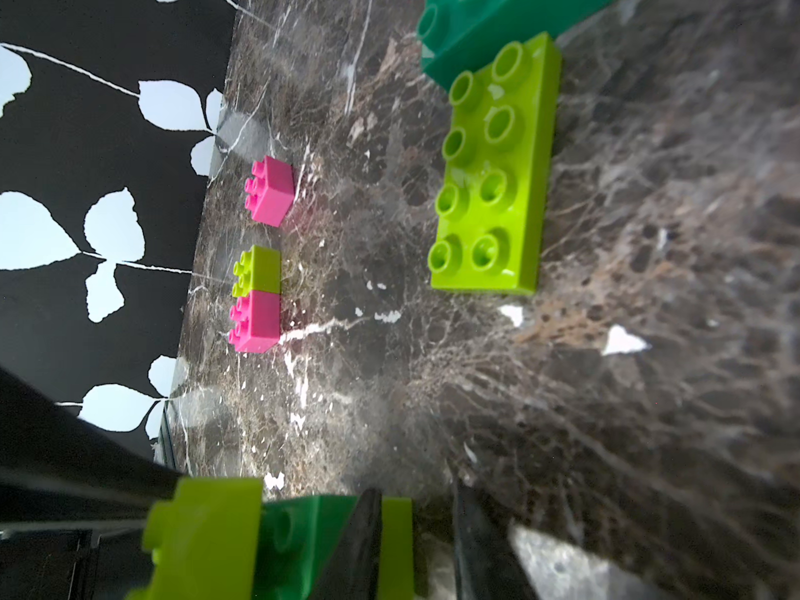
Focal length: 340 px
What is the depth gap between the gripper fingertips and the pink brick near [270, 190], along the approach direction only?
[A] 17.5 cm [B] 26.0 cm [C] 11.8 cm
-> [A] 17.5 cm
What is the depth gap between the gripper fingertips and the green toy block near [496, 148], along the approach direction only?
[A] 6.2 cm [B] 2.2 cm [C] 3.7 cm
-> [C] 3.7 cm
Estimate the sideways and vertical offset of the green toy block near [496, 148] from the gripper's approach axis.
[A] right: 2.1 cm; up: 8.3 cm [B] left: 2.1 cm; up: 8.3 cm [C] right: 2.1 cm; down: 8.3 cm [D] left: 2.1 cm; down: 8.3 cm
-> [A] right: 2.1 cm; up: 8.3 cm
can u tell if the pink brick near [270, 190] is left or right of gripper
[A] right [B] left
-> [B] left
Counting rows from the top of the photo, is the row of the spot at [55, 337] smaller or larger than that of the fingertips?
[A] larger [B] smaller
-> [B] smaller
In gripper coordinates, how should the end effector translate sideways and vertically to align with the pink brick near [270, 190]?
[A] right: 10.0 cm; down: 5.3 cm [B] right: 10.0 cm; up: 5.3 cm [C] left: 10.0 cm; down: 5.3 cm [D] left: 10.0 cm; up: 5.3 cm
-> [D] left: 10.0 cm; up: 5.3 cm
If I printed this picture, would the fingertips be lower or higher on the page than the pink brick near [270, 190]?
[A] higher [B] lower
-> [B] lower
